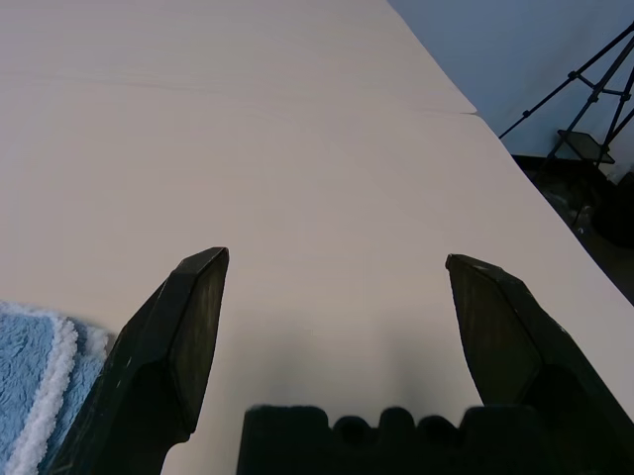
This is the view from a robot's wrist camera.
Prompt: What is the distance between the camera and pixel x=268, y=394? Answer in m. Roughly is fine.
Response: 0.17 m from the camera.

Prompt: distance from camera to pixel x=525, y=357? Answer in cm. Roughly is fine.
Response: Roughly 8 cm from the viewpoint.

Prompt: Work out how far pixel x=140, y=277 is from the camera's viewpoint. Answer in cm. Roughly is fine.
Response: Depth: 20 cm.

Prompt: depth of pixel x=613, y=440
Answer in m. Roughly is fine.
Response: 0.06 m, roughly.

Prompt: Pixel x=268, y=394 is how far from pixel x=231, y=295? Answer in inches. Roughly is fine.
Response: The distance is about 2 in.

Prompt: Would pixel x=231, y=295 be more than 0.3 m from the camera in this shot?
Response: No.

